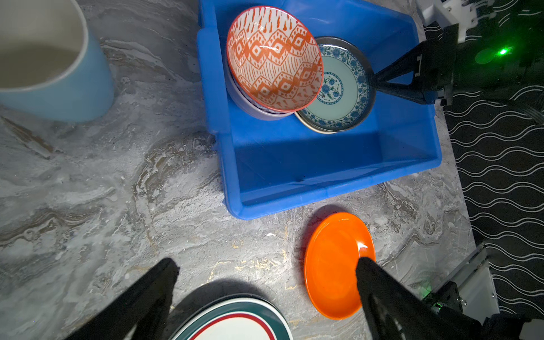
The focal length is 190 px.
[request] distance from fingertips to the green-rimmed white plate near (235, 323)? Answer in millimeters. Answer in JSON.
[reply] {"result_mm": 203}
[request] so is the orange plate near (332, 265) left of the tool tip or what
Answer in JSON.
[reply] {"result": false}
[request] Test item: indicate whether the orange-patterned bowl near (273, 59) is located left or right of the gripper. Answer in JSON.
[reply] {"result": "right"}
